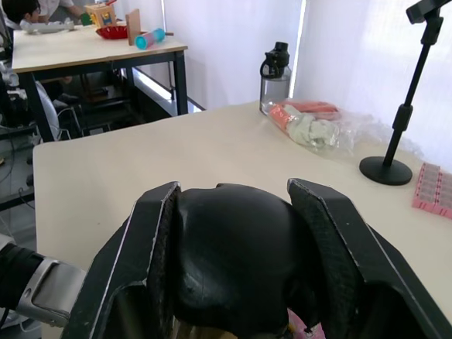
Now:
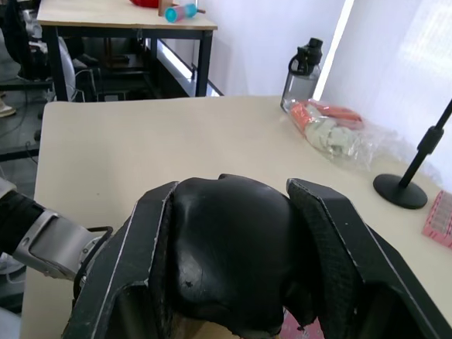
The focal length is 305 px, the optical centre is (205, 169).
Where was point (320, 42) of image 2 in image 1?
[285, 44]
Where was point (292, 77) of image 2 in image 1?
[266, 81]
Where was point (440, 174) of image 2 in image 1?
[420, 148]
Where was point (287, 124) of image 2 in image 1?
[269, 126]
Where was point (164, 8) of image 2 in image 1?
[133, 37]
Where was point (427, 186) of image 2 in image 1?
[410, 161]
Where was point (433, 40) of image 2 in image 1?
[387, 26]
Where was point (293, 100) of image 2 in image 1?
[270, 102]
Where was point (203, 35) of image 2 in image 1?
[175, 56]
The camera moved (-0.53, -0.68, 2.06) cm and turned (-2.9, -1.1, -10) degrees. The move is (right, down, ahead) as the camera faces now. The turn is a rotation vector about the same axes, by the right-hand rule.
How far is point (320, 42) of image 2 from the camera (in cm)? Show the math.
Match in image 1: (285, 44)
Lens distortion: small
Corrected for the turn = (285, 44) rotated by (2.9, 1.1, 10) degrees = (316, 42)
Parallax in x = 316 - 320 = -4 px, too small to triangulate
Estimated depth ≈ 79.1 cm
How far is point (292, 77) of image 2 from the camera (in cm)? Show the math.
Match in image 1: (266, 81)
Lens distortion: small
Corrected for the turn = (266, 81) rotated by (2.9, 1.1, 10) degrees = (289, 76)
Parallax in x = 289 - 292 = -3 px, too small to triangulate
Estimated depth ≈ 81.3 cm
